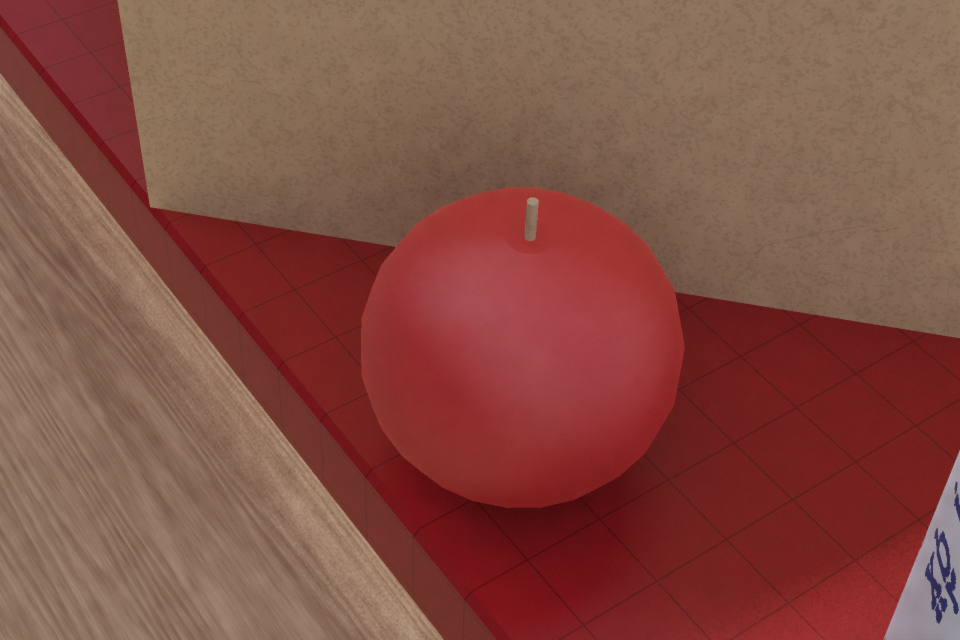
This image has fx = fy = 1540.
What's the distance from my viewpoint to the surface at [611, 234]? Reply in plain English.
Close to 34 centimeters.
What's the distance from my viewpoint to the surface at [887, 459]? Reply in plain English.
Close to 38 centimeters.
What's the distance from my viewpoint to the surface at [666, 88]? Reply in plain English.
Close to 37 centimeters.
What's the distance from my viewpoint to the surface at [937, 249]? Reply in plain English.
Close to 39 centimeters.
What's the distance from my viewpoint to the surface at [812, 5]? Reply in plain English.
Close to 35 centimeters.
